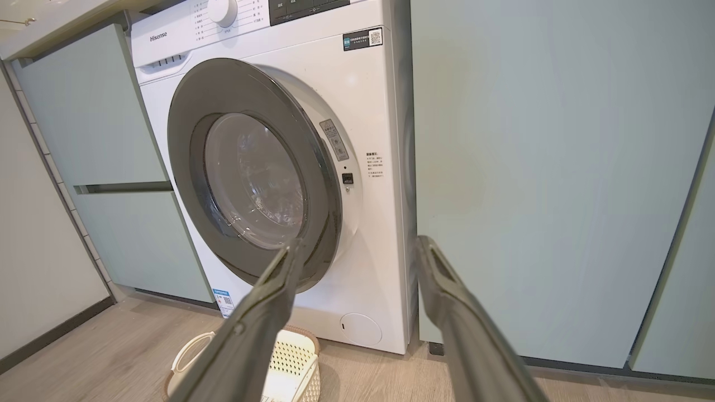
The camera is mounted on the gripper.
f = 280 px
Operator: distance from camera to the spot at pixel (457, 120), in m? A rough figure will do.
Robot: 0.44
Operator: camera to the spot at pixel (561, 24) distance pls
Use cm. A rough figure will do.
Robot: 36
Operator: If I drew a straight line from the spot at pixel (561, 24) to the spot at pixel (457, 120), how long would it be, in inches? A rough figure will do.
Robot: 7
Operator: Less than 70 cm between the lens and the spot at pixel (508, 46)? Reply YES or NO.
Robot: YES
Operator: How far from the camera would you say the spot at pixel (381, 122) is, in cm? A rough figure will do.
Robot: 47
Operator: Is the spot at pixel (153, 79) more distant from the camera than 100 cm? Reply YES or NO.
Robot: NO
